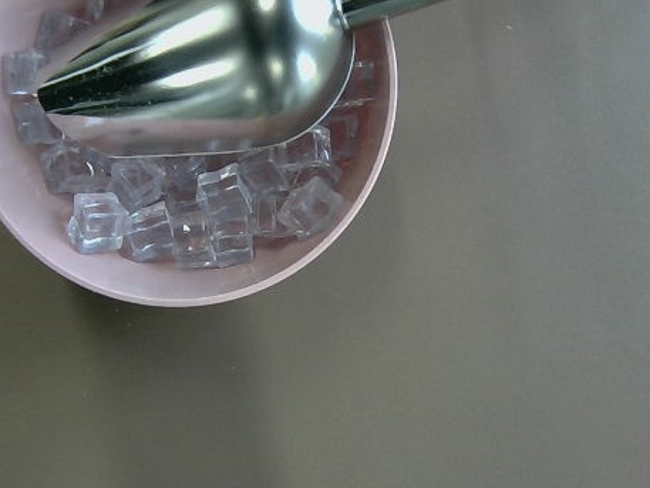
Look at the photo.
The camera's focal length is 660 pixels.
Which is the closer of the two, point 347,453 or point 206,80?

point 206,80

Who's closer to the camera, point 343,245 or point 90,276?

point 90,276

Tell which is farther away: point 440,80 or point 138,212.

point 440,80

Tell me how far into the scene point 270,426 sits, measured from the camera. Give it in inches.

15.4 inches

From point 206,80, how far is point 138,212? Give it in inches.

3.4 inches

